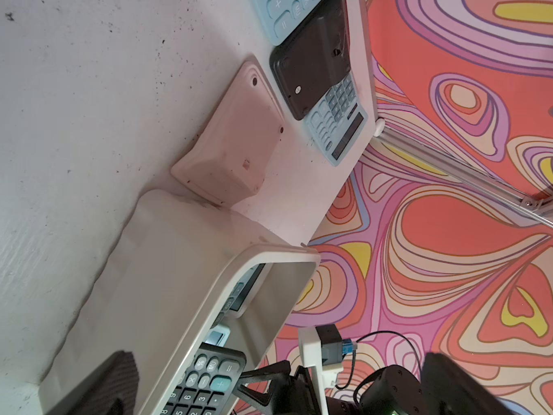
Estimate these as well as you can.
**Question:** Length of the pale face-down calculator (longest side) in centimetres?
**Answer:** 14.7 centimeters.

